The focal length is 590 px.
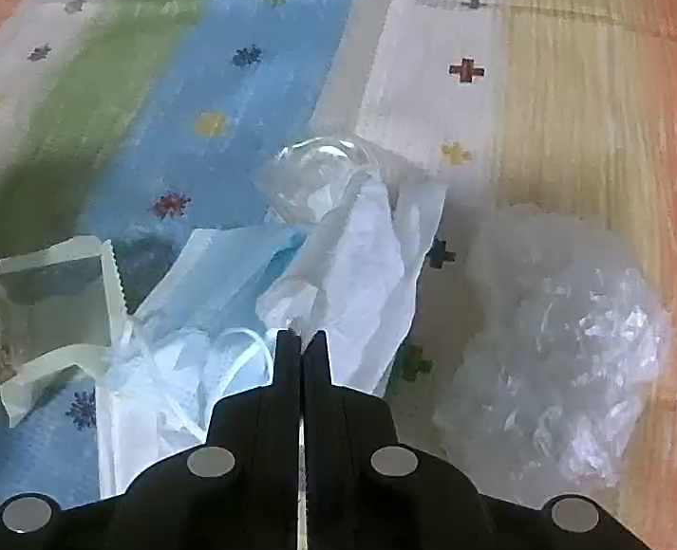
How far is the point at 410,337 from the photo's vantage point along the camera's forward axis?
25.5 centimetres

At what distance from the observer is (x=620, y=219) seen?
26.0 cm

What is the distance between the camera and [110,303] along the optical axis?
23.2 cm

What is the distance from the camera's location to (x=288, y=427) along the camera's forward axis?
0.301 feet

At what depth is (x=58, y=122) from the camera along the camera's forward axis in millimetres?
357

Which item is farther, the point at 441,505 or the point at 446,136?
the point at 446,136

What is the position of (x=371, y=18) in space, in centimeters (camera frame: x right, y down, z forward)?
(2.3, -16.2, 34.7)

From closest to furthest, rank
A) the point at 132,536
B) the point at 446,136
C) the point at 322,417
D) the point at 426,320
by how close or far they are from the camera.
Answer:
the point at 132,536, the point at 322,417, the point at 426,320, the point at 446,136

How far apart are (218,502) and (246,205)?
0.775 ft

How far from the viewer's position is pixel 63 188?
1.078 ft

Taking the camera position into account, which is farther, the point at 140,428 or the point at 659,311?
the point at 140,428

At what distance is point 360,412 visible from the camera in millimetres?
97

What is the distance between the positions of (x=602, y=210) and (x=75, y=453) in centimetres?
27.8

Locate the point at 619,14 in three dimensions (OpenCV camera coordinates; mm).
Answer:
(184, -160, 317)

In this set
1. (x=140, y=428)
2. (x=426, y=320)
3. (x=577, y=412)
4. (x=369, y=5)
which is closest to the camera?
(x=577, y=412)

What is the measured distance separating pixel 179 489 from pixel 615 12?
0.371 metres

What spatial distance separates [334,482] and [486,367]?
4.83 inches

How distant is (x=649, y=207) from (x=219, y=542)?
10.33 inches

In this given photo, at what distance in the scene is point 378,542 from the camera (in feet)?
0.239

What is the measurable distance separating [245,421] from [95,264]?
0.172m

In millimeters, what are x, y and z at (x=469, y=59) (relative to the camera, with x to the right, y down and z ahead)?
(78, -124, 319)

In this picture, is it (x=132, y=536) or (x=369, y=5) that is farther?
(x=369, y=5)

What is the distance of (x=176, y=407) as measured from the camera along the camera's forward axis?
7.96 inches
